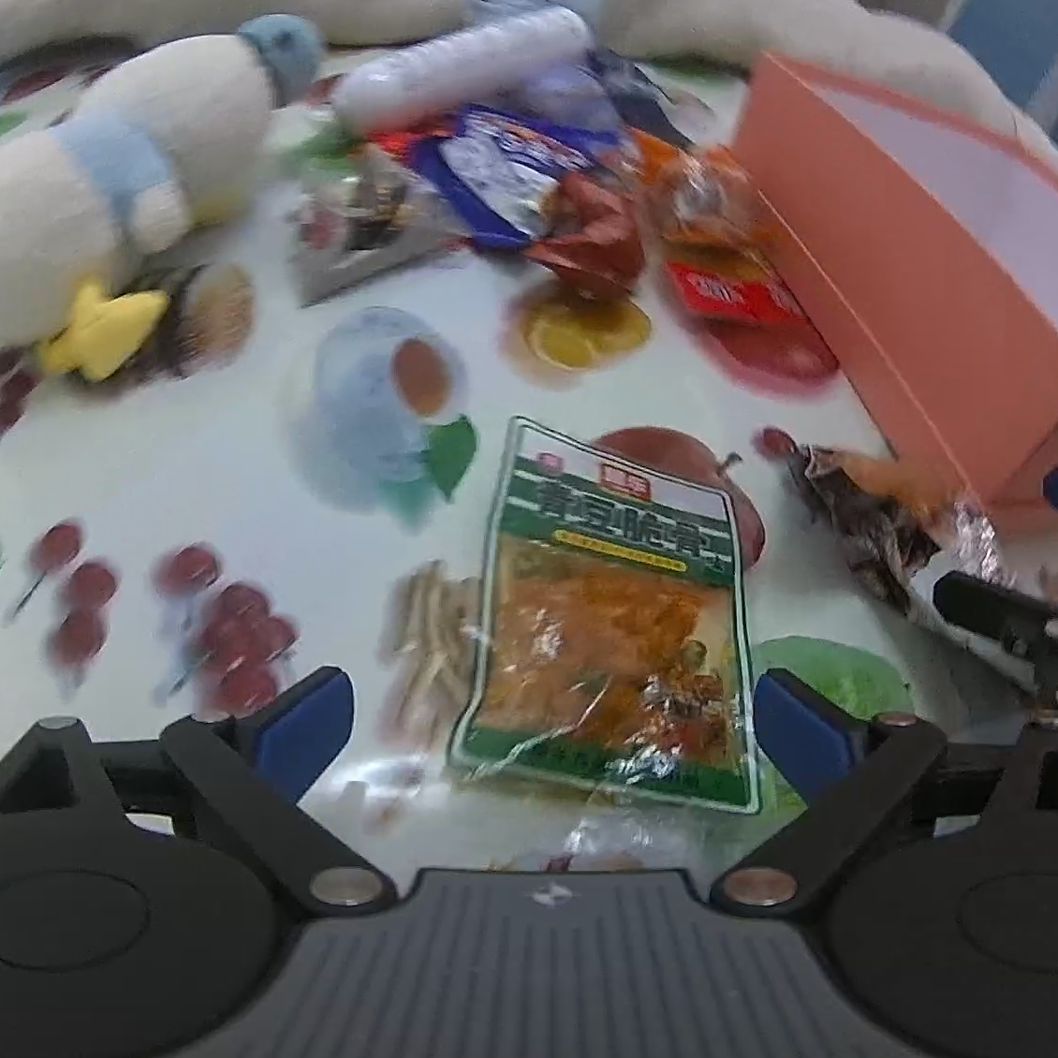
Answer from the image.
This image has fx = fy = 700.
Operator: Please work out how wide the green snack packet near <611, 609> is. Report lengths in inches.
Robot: around 3.9 in
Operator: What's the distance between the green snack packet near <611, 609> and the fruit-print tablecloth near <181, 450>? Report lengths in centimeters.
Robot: around 18.4 cm
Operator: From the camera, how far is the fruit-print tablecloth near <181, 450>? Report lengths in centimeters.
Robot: around 25.8 cm
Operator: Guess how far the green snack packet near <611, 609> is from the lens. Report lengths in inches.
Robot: around 9.6 in
